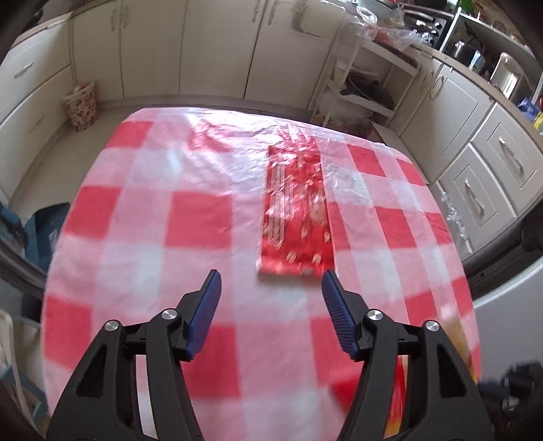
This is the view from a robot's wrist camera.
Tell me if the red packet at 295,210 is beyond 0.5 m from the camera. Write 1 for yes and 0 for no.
0
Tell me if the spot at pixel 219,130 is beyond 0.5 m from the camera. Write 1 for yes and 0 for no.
0
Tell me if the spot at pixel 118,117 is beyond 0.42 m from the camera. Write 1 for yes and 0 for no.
1
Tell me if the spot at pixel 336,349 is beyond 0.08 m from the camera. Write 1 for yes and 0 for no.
1
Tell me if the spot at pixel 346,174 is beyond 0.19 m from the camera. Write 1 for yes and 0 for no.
1
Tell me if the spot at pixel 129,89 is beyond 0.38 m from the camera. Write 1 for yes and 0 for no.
1
